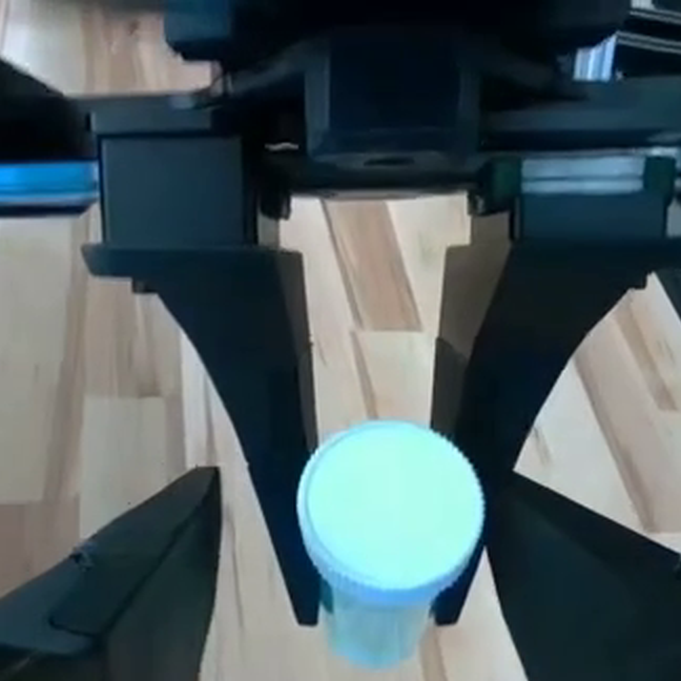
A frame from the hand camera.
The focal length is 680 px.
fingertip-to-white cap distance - 15 millimetres
